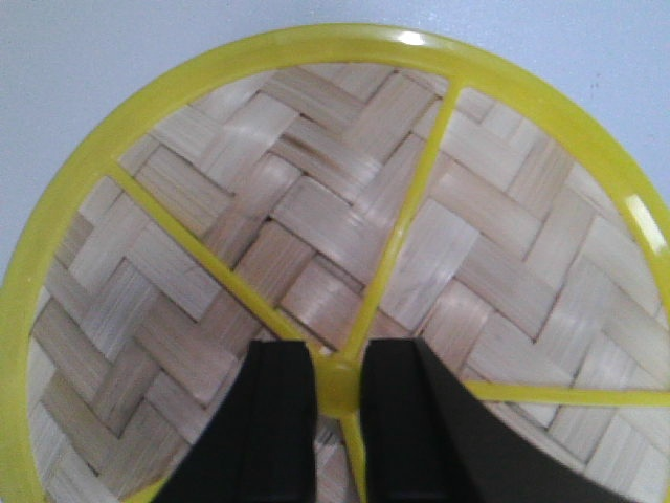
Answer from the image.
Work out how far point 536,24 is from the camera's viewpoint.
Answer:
I'd say 23.5 centimeters.
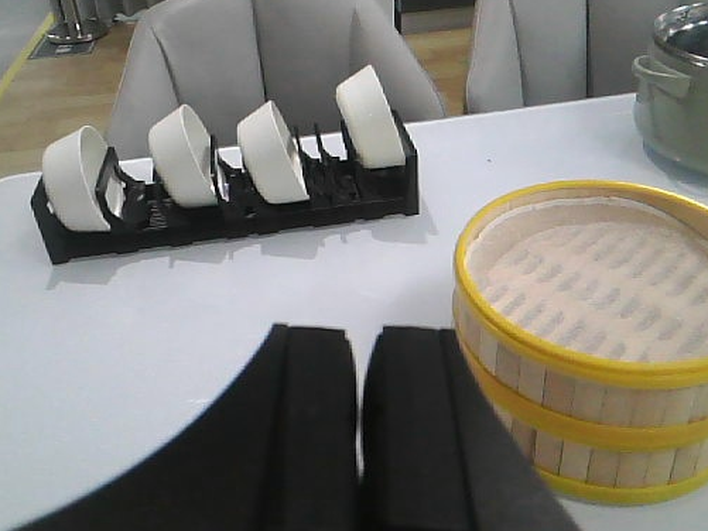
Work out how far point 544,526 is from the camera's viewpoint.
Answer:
I'd say 7.2 centimeters.
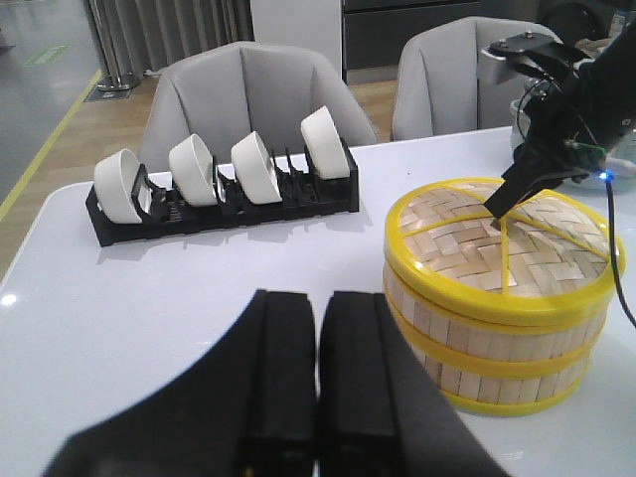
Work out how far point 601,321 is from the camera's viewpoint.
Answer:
I'd say 44.0 centimeters.
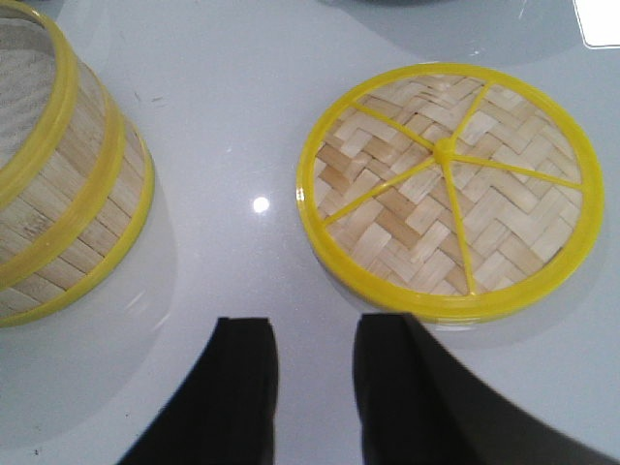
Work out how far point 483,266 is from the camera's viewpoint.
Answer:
I'd say 31.7 centimeters.
